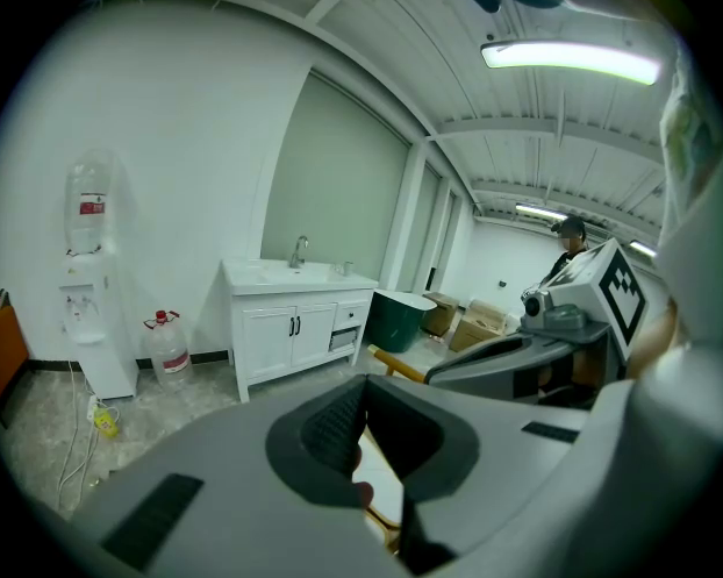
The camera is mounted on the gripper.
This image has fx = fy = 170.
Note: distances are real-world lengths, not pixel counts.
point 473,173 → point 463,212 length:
0.83 m
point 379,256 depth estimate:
2.21 m
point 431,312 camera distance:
2.35 m
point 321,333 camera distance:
1.14 m
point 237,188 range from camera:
0.91 m
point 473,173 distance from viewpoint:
2.55 m
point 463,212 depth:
3.21 m
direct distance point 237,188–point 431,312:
2.49 m
